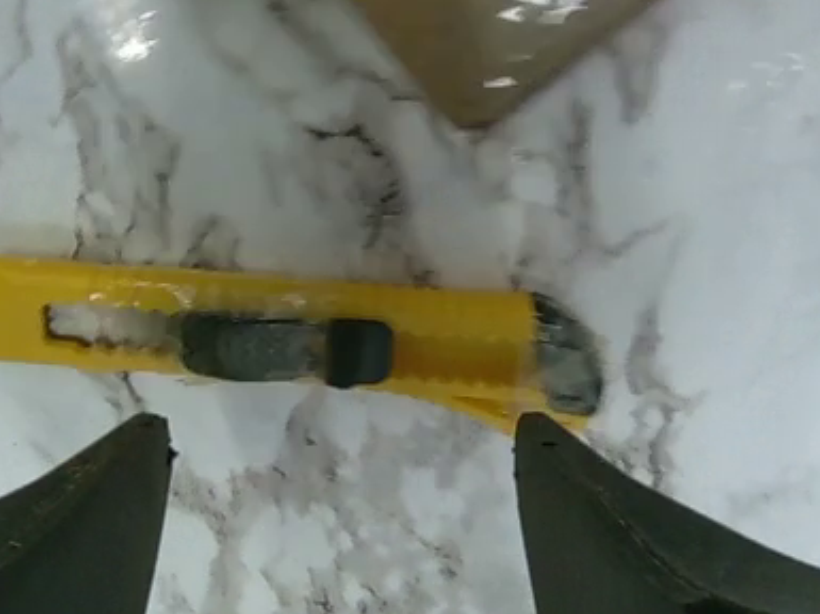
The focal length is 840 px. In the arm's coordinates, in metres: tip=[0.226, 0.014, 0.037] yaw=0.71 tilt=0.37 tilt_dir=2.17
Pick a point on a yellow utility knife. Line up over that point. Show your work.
Yellow utility knife: pixel (490, 354)
Going straight down, the gripper lands at: (336, 383)
Offset right in the picture ≈ 0.030 m
Offset up in the picture ≈ 0.003 m
Picture right, in the arm's axes = (cos(yaw), sin(yaw)) = (cos(0.71), sin(0.71)) = (0.758, 0.652)
Picture up, in the arm's axes = (-sin(yaw), cos(yaw)) = (-0.652, 0.758)
Move = offset right × picture right + offset up × picture up = 0.030 × (0.758, 0.652) + 0.003 × (-0.652, 0.758) = (0.021, 0.022) m
Goal = tip + move = (0.226, 0.014) + (0.021, 0.022) = (0.247, 0.036) m
Distance to move = √(0.021² + 0.022²) = 0.030 m
Lined up already (within 0.02 m)? 0.030 ≥ 0.02, so no
